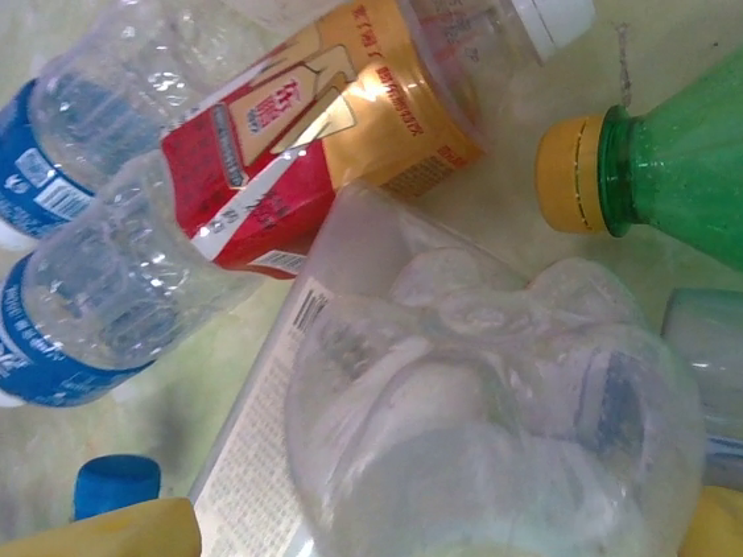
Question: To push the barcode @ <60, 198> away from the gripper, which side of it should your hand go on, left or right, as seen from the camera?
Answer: right

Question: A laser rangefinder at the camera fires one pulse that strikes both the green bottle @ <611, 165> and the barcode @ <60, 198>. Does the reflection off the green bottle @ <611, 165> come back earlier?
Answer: yes

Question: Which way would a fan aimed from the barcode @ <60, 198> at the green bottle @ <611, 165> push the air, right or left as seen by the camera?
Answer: right

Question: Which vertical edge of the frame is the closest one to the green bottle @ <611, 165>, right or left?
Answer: right

